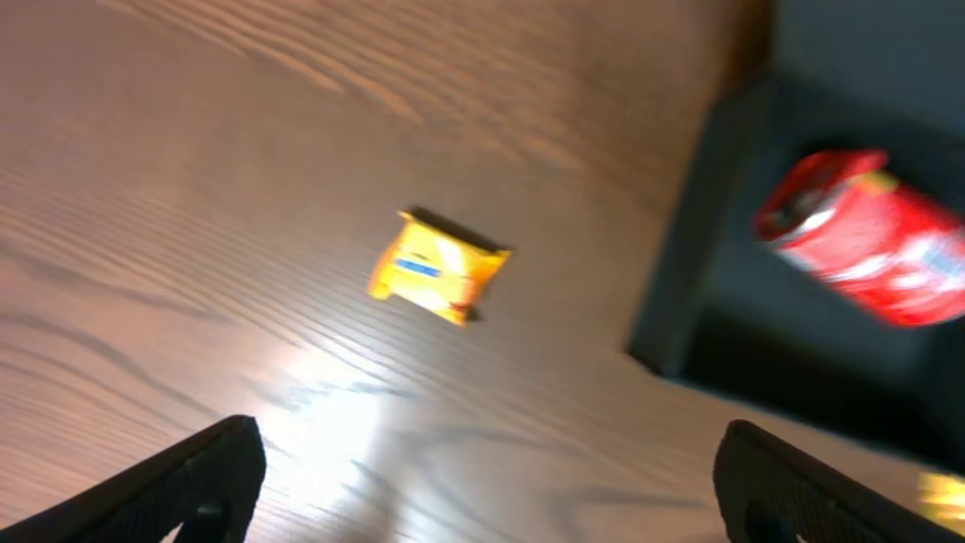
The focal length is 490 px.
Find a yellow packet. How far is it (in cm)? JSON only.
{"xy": [438, 270], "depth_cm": 32.0}
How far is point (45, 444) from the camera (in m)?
0.357
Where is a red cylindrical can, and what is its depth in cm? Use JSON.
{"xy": [855, 228], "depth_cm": 26.9}
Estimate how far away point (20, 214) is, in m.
0.352
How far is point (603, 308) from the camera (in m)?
0.345
